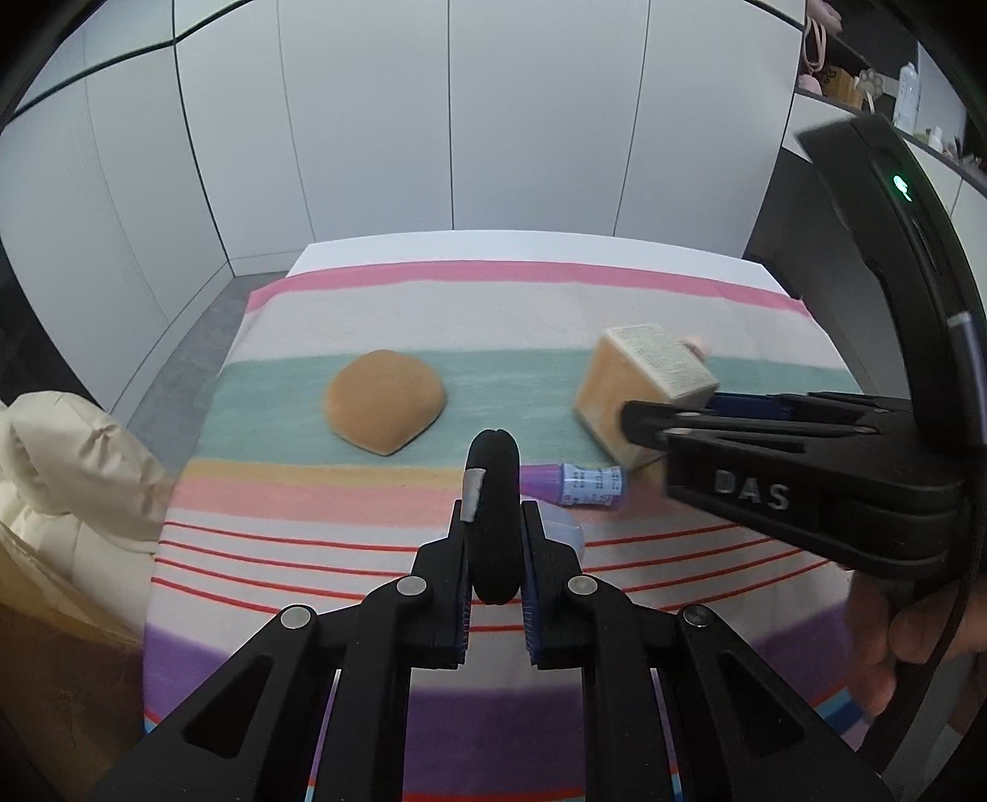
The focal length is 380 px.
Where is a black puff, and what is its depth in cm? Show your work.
Position in the image: (494, 512)
Opposite edges: (461, 518), (522, 515)
Size in pixels = sqrt((522 - 461)^2 + (518 - 515)^2) = 61 px
Actual size ≈ 1.5 cm
Depth = focal length * actual size / size in pixels = 380 * 1.5 / 61 = 9.3 cm
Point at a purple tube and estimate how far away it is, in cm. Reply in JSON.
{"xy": [574, 485], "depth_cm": 16.4}
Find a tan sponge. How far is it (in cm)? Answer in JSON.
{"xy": [386, 411], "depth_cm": 19.5}
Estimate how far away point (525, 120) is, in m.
0.731
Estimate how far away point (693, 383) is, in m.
0.151
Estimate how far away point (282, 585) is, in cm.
14.5
